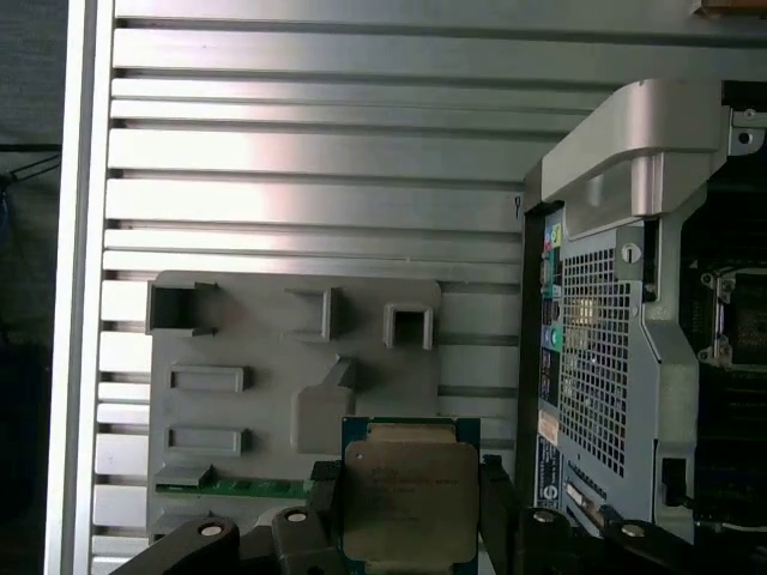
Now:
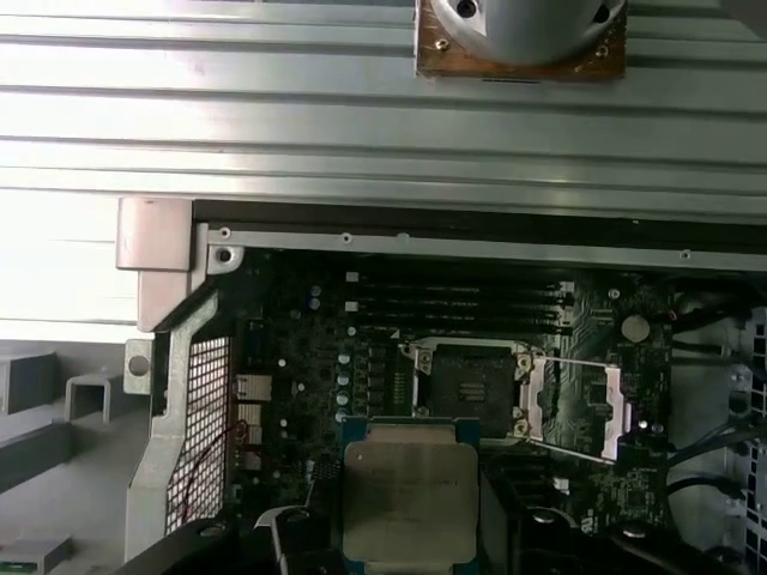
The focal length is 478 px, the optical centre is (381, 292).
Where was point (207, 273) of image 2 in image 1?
[728, 155]
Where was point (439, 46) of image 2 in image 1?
out of view
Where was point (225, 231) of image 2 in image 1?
[750, 113]
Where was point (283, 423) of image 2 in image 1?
hidden
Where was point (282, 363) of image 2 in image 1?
hidden
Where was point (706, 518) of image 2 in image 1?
out of view
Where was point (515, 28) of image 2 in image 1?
out of view
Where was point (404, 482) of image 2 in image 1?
moved
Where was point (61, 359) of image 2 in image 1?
[347, 294]
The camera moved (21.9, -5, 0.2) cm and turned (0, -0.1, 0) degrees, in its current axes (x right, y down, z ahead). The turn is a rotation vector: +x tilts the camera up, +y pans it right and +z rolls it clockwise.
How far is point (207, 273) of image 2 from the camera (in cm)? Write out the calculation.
Same point in image 1: (728, 155)
Lens distortion: small
Corrected for the turn = (728, 155) rotated by (0, 0.1, 0) degrees = (729, 155)
Disparity in x = 729 - 207 = 522 px
Pixels from centre = 729 - 381 = 348 px
Depth = (focal length * move right - pixels from centre * move ahead) / disparity = (478 * 21.9 - 348 * 0.2) / 522 = (10468.2 - 69.6) / 522 = 10398.6 / 522 = 19.9 cm
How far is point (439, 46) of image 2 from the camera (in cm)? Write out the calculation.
Same point in image 1: out of view, so can't triangulate
Depth by eye ~ 35.6 cm
